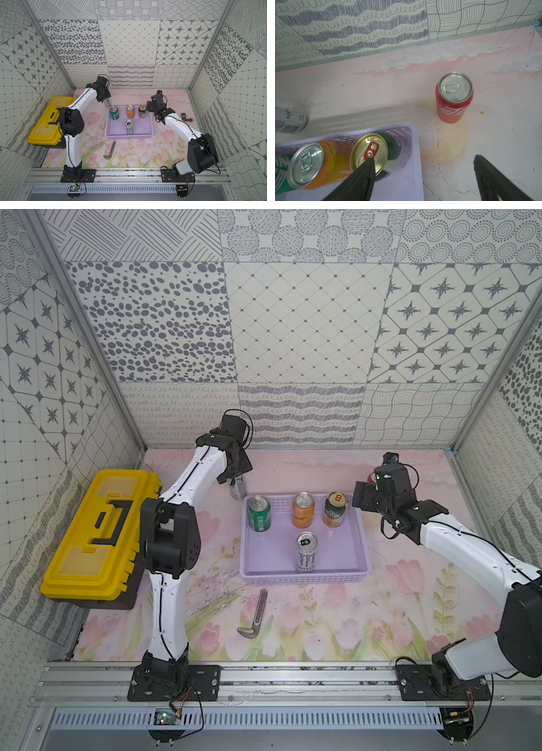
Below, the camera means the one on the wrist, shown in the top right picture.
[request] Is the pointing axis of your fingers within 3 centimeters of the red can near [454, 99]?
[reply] nope
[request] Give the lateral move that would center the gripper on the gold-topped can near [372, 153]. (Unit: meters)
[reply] left by 0.073 meters
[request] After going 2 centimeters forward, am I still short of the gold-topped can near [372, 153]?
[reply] yep
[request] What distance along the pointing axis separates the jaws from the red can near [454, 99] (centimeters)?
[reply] 9.5 centimeters
